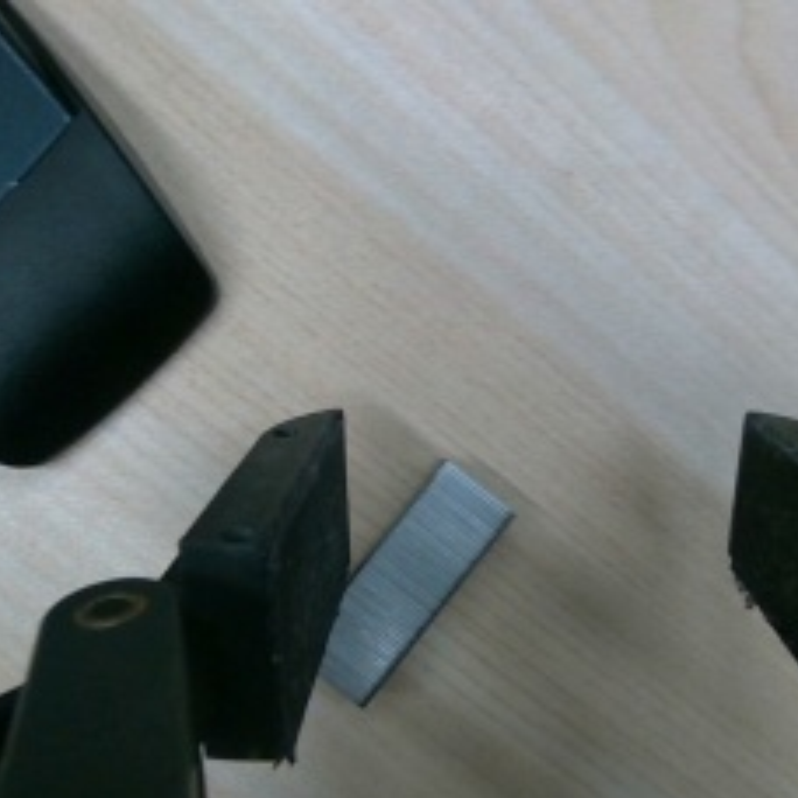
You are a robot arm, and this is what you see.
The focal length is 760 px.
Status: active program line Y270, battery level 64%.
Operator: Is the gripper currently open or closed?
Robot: The gripper is open.
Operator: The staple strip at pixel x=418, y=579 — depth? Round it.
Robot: 11 cm
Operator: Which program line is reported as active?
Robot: The active program line is Y270.
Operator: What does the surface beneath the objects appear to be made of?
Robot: Light wood or wood-effect laminate.
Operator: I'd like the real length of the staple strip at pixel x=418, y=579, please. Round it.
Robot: 4 cm
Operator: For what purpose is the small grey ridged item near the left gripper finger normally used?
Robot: Fastening sheets of paper together.
